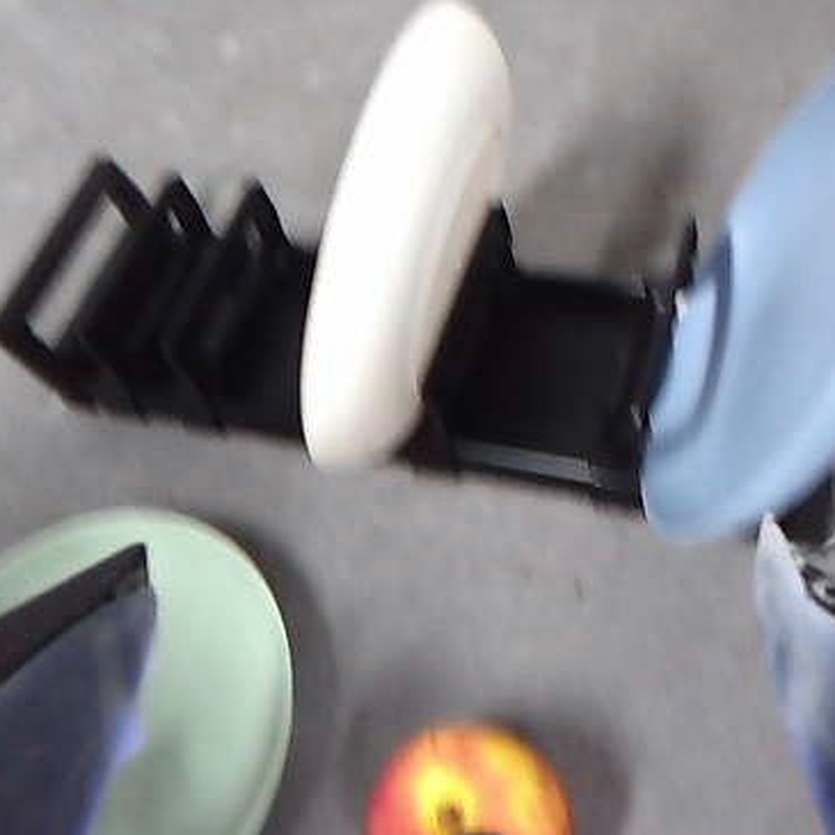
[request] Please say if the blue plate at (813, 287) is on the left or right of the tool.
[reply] Right.
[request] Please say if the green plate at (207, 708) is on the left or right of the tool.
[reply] Left.
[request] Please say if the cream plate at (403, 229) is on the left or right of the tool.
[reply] Left.
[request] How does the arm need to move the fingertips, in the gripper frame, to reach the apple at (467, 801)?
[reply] 2 millimeters right / 196 millimeters down / 165 millimeters forward.
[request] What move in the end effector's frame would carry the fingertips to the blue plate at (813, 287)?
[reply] 137 millimeters right / 42 millimeters down / 272 millimeters forward.
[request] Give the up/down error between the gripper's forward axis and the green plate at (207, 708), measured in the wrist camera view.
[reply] 233 millimeters down.
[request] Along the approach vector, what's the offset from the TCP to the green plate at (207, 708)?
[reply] 260 millimeters.
